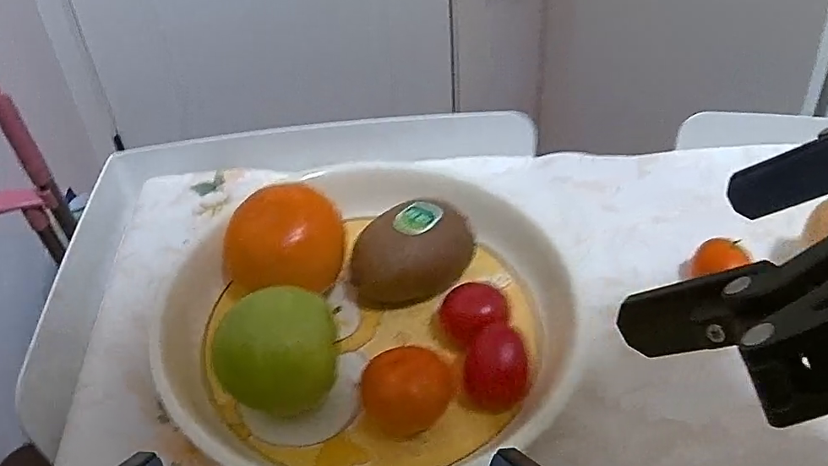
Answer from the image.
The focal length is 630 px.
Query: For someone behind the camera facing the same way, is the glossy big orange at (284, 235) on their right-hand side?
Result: No.
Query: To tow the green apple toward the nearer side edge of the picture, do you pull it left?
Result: Yes.
